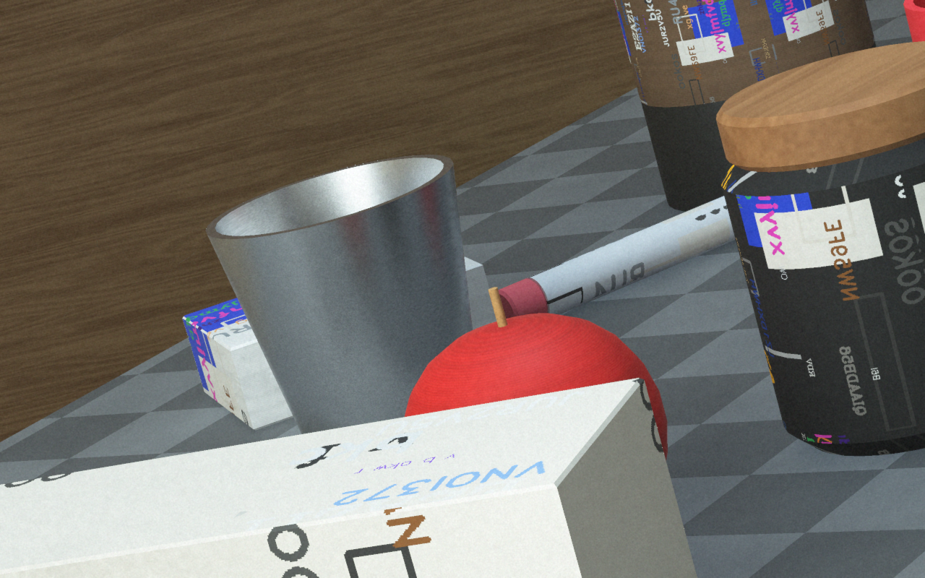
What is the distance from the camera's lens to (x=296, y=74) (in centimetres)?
383.7

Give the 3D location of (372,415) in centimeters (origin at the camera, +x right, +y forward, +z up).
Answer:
(-2.7, 103.0, -3.8)

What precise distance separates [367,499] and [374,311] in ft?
0.90

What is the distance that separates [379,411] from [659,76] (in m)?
0.25

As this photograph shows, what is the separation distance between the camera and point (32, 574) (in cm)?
77.0

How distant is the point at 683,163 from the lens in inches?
48.60

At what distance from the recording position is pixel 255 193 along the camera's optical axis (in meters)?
3.88

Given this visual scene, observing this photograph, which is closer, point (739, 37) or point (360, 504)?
point (360, 504)

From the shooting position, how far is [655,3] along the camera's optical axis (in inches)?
47.86

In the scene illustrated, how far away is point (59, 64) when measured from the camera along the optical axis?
151.91 inches

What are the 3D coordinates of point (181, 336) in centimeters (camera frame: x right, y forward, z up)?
(-32.3, 392.8, -5.4)

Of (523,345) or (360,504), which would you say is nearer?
(360,504)

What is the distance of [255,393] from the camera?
43.55 inches

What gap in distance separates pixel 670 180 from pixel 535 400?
46.6cm

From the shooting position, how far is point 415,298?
102.3cm

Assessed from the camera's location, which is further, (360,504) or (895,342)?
(895,342)

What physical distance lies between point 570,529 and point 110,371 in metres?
3.25
